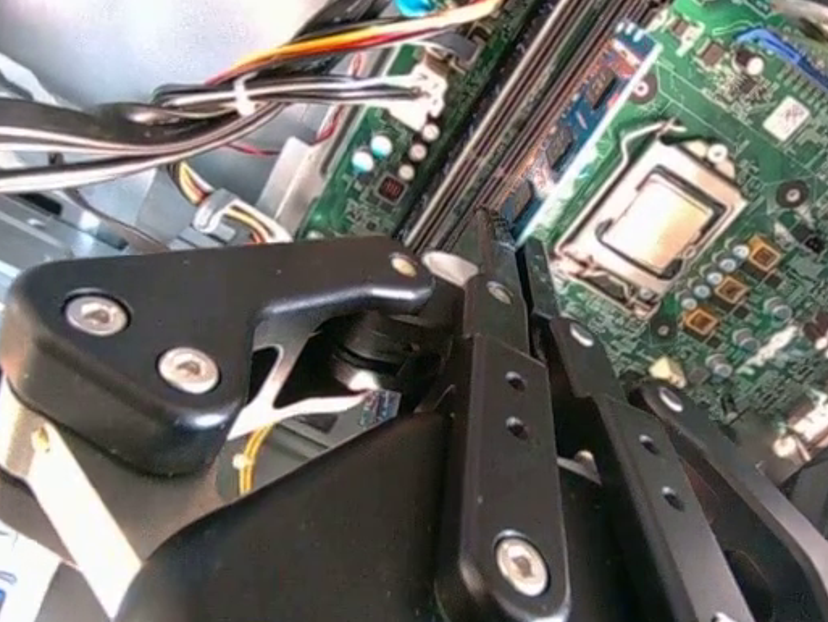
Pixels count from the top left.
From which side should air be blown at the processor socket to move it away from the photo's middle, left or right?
Left

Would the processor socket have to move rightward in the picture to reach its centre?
No

